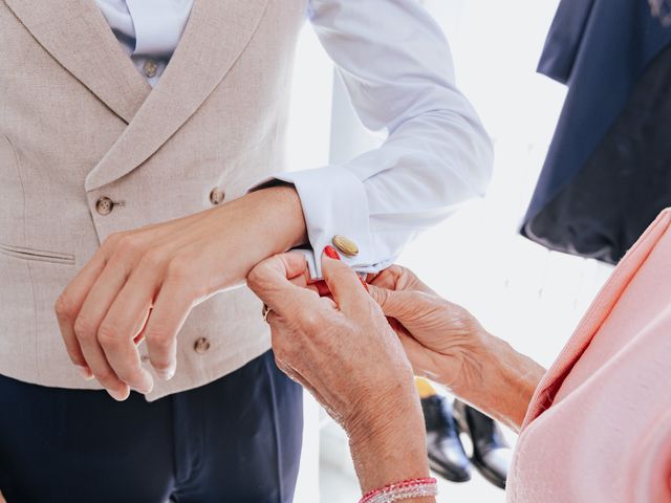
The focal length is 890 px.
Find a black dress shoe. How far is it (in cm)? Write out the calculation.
Position in the image: (484, 443)
Edges: (459, 400), (504, 487)
Apparent size = √((504 - 459)² + (487 - 400)²) = 98 px
Actual size ≈ 20.0 cm
Distance = focal length × actual size / apparent size = 890 × 20.0 / 98 = 181.6 cm
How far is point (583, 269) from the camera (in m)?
1.75
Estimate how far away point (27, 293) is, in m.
0.96
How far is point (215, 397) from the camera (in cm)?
107.4
